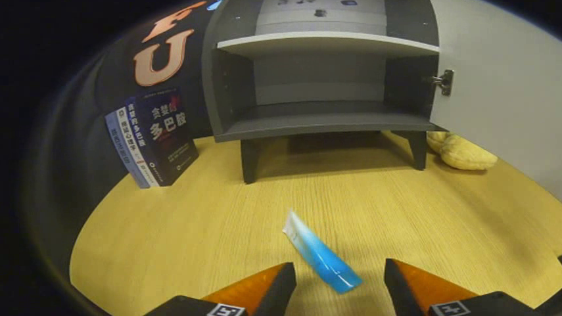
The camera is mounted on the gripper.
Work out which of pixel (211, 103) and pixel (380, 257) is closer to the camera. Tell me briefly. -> Looks like pixel (380, 257).
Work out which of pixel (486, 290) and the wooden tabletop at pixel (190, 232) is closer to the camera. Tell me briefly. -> Looks like pixel (486, 290).
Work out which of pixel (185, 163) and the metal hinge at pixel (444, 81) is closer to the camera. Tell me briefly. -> Looks like the metal hinge at pixel (444, 81).
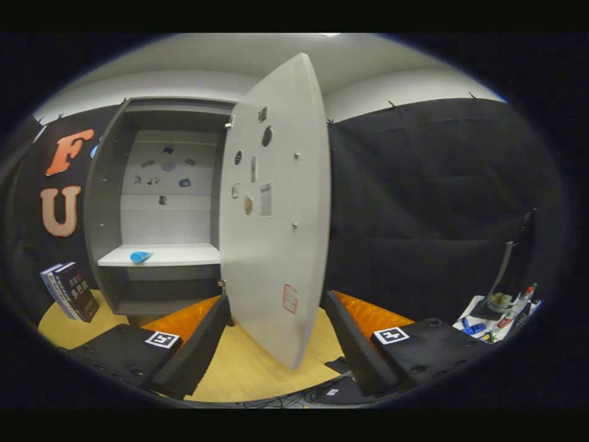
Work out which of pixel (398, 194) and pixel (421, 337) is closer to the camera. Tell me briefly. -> Looks like pixel (421, 337).
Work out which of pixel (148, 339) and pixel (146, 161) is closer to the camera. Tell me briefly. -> Looks like pixel (148, 339).
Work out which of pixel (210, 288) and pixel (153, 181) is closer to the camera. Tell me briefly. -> Looks like pixel (153, 181).
